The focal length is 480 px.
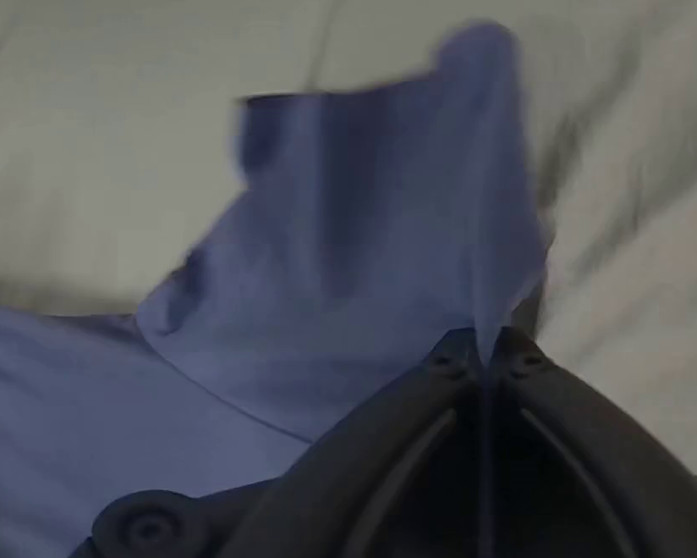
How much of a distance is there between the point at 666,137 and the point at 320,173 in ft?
0.531

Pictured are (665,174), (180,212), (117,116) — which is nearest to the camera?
(665,174)

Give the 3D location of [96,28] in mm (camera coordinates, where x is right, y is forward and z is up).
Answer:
(-243, 366, 199)

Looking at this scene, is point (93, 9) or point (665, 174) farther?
point (93, 9)

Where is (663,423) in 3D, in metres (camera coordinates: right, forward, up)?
(0.116, 0.159, -0.065)

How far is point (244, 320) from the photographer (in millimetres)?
231

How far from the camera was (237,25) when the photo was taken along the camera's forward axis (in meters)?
0.288

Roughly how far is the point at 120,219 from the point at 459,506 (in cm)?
26.9

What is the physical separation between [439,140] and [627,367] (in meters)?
0.129

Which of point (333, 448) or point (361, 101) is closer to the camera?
point (333, 448)

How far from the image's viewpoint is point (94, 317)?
0.281m

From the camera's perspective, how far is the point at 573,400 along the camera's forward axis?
0.252 feet

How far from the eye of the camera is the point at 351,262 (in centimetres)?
21.4

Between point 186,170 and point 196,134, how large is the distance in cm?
2.4

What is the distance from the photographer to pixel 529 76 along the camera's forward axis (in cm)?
20.4

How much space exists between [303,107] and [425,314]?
12.7cm

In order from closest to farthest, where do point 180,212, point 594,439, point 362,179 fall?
point 594,439 < point 362,179 < point 180,212

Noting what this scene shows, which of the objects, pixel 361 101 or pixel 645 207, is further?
pixel 361 101

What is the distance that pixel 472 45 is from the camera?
0.712 ft

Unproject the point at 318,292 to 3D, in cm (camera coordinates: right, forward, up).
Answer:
(-1.3, 21.7, -0.6)

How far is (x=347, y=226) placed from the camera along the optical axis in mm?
217

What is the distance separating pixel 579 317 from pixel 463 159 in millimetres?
86

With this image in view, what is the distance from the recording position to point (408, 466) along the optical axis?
2.89 inches
